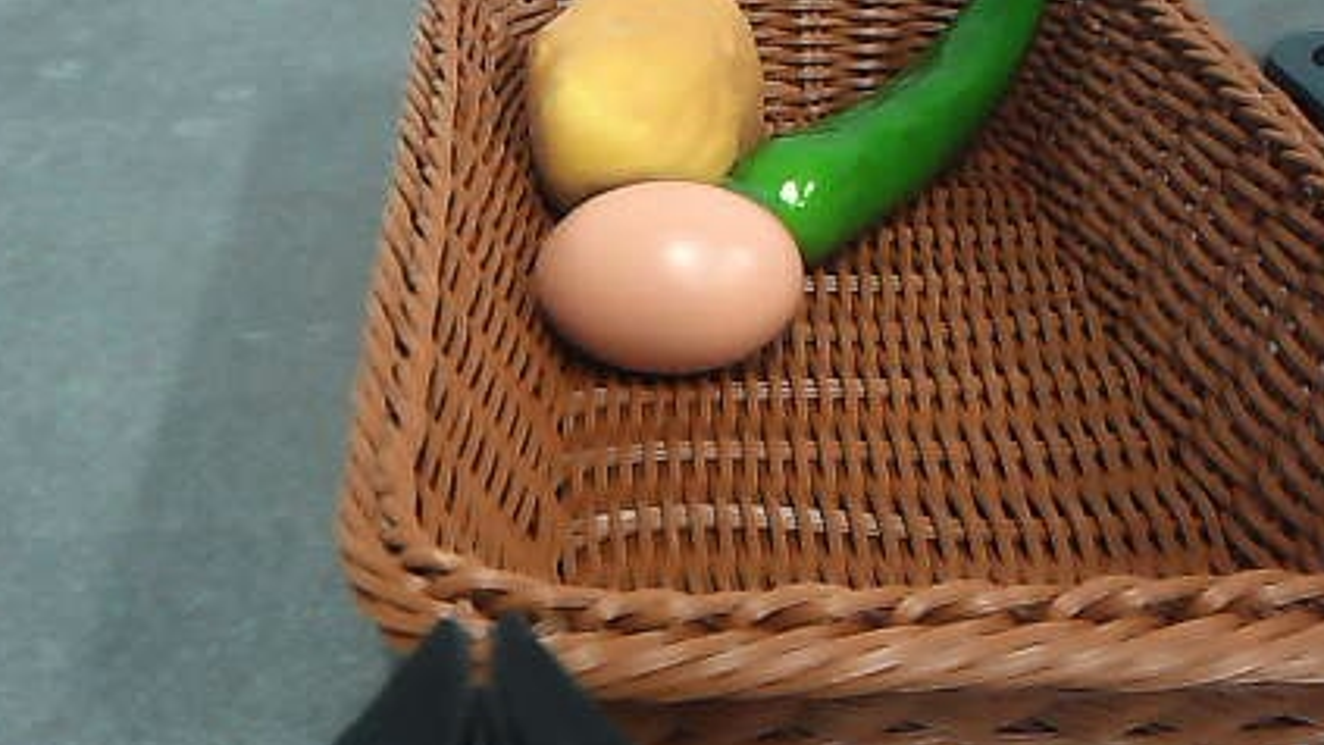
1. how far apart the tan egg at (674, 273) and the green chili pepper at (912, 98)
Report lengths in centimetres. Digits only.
10.8
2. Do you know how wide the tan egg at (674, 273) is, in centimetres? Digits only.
4.3
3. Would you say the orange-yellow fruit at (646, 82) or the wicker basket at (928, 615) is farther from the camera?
orange-yellow fruit
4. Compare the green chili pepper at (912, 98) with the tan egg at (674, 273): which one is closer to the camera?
tan egg
